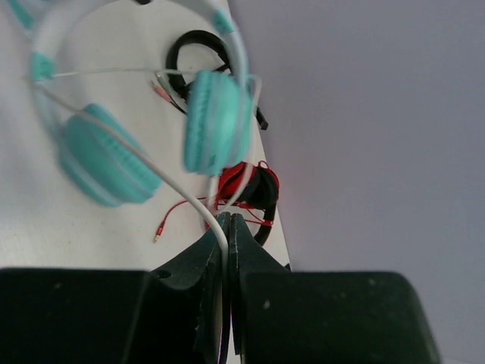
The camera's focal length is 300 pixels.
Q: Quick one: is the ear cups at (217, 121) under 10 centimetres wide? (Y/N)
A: Y
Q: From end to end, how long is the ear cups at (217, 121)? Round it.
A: About 8 centimetres.
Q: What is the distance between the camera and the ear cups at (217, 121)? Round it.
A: Depth: 23 centimetres.
